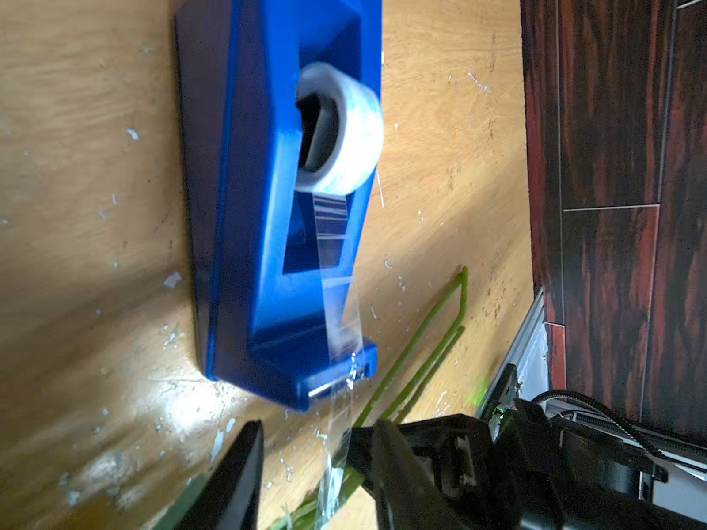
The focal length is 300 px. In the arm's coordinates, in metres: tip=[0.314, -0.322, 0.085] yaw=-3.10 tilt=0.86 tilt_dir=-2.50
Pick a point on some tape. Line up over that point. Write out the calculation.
Tape: pixel (340, 105)
Spot straight below the gripper: (213, 374)
Offset right in the image ~ 0.006 m
Offset up in the image ~ 0.097 m
Image right, in the arm's axes = (cos(yaw), sin(yaw)) = (cos(-3.10), sin(-3.10)) = (-0.999, -0.042)
Image up, in the arm's axes = (-sin(yaw), cos(yaw)) = (0.042, -0.999)
Move = offset right * image right + offset up * image up = 0.006 * (-0.999, -0.042) + 0.097 * (0.042, -0.999) = (-0.002, -0.097) m
New position = tip + move = (0.314, -0.322) + (-0.002, -0.097) = (0.312, -0.419) m
Length of the move = sqrt((-0.002)**2 + (-0.097)**2) = 0.097 m
Lined up already (within 0.02 m)? 0.097 >= 0.02, so no
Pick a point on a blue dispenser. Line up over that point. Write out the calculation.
Blue dispenser: pixel (245, 43)
Spot straight below the gripper: (213, 374)
Offset right in the image ~ -0.016 m (measured parallel to the ground, though from here the point appears right of the landing spot)
Offset up in the image ~ 0.114 m
Image right, in the arm's axes = (cos(yaw), sin(yaw)) = (cos(-3.10), sin(-3.10)) = (-0.999, -0.042)
Image up, in the arm's axes = (-sin(yaw), cos(yaw)) = (0.042, -0.999)
Move = offset right * image right + offset up * image up = -0.016 * (-0.999, -0.042) + 0.114 * (0.042, -0.999) = (0.021, -0.113) m
New position = tip + move = (0.314, -0.322) + (0.021, -0.113) = (0.335, -0.435) m
Length of the move = sqrt(0.021**2 + (-0.113)**2) = 0.115 m
Lined up already (within 0.02 m)? 0.115 >= 0.02, so no
